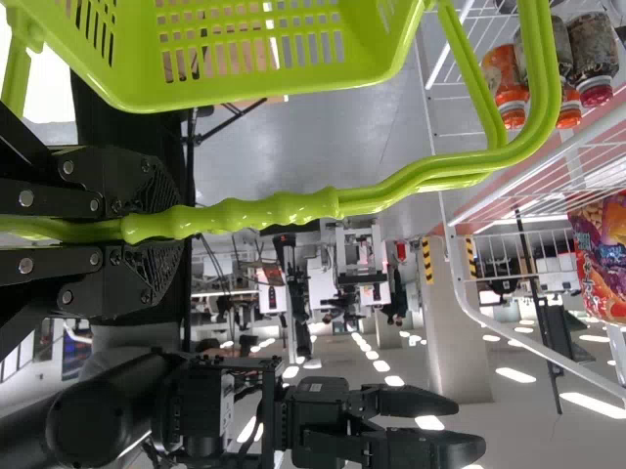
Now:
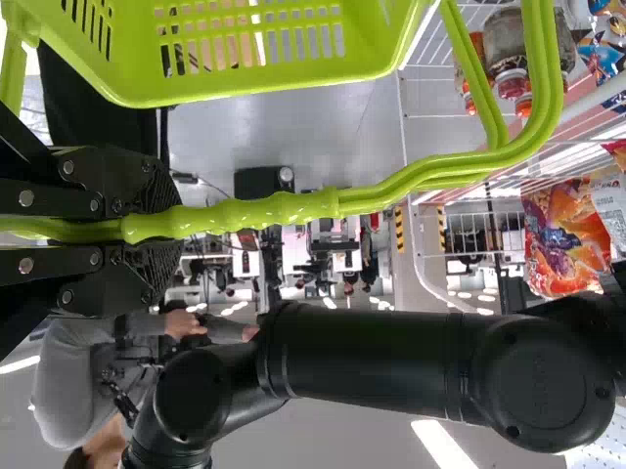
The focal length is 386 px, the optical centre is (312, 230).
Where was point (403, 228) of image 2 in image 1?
[431, 258]
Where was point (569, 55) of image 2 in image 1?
[613, 58]
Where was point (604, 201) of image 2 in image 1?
out of view
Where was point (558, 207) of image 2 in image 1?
[614, 221]
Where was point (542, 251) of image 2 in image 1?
[598, 271]
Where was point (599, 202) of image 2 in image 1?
out of view
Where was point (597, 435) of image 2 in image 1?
out of view
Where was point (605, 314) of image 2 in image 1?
out of view
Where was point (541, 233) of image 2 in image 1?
[595, 250]
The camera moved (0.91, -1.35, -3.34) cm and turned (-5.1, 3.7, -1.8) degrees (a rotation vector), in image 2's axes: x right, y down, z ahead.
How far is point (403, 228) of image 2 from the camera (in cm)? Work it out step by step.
Same point in image 1: (431, 258)
Lens distortion: small
With the camera's turn undone = (431, 258) rotated by (5.1, -3.7, 1.8) degrees = (404, 227)
Shift in x = 404 - 403 = 1 px, too small to triangulate
Depth ≈ 584.5 cm
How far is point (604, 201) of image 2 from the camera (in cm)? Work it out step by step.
Same point in image 1: out of view, so can't triangulate
Depth ≈ 49.4 cm
